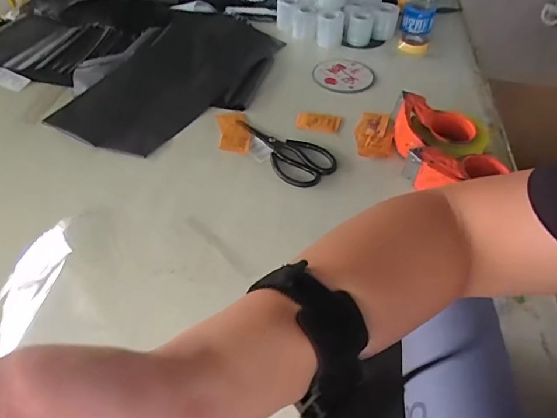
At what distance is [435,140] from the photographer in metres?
0.759

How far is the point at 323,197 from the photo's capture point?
2.335ft

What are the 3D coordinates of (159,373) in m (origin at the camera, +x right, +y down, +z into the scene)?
(-0.050, 0.070, 0.182)

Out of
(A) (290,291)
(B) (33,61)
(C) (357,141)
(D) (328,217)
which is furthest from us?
(B) (33,61)

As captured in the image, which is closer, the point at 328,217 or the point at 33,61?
the point at 328,217

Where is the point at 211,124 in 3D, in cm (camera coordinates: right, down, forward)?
(-13.3, -16.8, 84.8)

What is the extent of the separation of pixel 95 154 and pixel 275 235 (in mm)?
366

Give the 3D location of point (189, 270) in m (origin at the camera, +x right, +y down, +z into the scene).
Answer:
(-0.125, 0.087, 0.605)

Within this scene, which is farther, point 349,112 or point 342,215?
point 349,112

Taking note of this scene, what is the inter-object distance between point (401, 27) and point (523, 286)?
0.998 m

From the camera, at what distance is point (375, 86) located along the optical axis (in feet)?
3.201

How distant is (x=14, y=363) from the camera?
16.7 centimetres

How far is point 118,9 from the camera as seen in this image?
3.510ft

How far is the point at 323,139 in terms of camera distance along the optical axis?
81.4 cm

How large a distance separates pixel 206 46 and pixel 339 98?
366mm

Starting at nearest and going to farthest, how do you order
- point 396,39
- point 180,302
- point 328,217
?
1. point 180,302
2. point 328,217
3. point 396,39

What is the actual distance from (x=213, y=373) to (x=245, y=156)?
2.036ft

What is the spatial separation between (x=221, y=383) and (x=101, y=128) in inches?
27.90

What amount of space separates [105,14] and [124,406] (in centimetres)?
111.1

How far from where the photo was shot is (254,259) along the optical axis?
63.3cm

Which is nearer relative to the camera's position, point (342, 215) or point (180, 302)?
point (180, 302)

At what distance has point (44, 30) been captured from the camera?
3.416 ft

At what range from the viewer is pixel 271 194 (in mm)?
713
